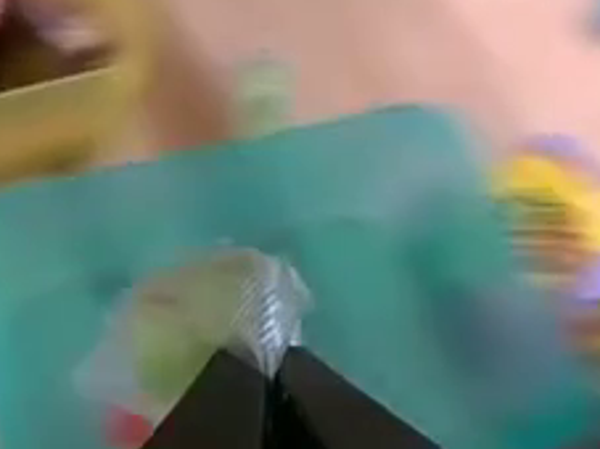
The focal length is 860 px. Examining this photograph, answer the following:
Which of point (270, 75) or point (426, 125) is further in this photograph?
point (270, 75)

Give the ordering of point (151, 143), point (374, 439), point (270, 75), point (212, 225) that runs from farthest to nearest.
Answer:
point (270, 75)
point (151, 143)
point (212, 225)
point (374, 439)

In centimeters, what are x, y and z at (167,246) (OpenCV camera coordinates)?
(-5.2, 0.9, 33.0)

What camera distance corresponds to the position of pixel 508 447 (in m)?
0.308

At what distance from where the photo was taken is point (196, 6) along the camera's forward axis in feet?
1.309

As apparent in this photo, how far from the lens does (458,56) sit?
41.9cm

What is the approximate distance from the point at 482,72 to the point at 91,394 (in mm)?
238

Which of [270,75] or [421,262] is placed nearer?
[421,262]

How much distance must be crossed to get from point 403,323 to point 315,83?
11.9 centimetres

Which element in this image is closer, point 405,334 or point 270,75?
point 405,334

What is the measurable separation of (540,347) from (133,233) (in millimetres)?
149

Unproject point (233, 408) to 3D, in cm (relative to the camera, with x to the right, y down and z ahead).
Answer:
(-0.7, 1.8, 8.3)

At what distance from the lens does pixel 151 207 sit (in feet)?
0.996

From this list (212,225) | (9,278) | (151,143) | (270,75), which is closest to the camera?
(9,278)

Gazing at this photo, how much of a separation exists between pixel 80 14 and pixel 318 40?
0.122 m

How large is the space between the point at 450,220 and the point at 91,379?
0.148 meters

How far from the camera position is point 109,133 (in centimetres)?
34.0

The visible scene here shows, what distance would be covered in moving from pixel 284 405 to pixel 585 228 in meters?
0.286

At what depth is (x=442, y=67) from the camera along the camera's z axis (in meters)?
0.415

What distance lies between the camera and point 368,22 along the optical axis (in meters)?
0.417

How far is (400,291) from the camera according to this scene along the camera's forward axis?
35.4 cm

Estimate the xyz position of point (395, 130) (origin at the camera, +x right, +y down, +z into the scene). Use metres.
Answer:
(0.033, -0.034, 0.317)

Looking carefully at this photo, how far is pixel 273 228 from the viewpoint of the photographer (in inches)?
13.70
